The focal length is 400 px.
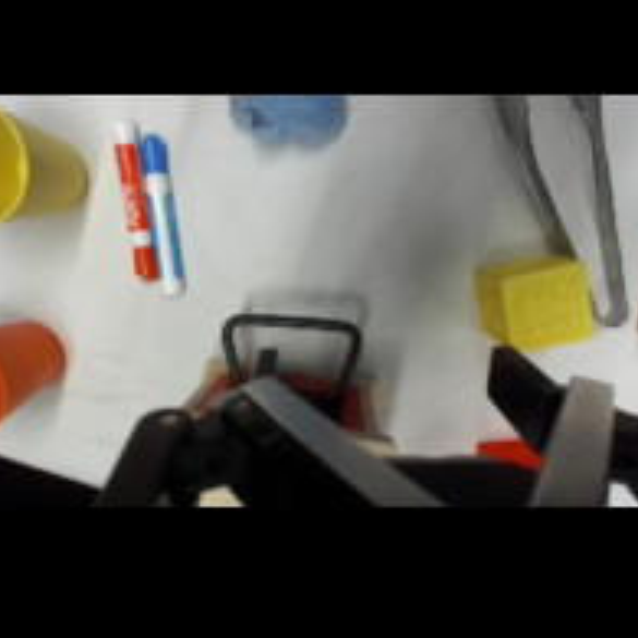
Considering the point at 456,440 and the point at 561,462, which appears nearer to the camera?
the point at 561,462

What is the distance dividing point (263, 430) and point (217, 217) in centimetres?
26.0

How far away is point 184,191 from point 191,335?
12.4cm

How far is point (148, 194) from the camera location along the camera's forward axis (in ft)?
1.01

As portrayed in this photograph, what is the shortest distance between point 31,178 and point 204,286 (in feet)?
0.46

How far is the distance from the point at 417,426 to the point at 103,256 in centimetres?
31.5

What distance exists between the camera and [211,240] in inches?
12.91

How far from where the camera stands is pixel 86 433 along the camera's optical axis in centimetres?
37.3

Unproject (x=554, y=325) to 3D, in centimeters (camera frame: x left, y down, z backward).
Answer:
(-16.6, 0.4, -28.6)

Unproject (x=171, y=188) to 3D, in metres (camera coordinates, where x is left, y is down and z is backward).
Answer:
(0.121, -0.108, -0.318)

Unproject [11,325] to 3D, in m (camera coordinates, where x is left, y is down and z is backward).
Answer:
(0.258, 0.005, -0.323)

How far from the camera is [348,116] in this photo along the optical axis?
30.2cm

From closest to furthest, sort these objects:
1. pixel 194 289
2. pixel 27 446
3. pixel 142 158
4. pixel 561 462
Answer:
pixel 561 462 < pixel 142 158 < pixel 194 289 < pixel 27 446

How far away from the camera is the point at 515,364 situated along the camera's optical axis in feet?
0.43

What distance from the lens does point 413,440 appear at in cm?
36.5

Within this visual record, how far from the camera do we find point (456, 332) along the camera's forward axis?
34.2 centimetres

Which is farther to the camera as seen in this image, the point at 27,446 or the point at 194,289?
the point at 27,446

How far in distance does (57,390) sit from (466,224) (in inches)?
15.49

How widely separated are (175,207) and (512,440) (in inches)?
13.98

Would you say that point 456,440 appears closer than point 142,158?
No

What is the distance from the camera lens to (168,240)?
1.037 ft

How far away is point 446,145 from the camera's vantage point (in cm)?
30.6

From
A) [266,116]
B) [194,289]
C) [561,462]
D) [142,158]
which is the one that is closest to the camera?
[561,462]
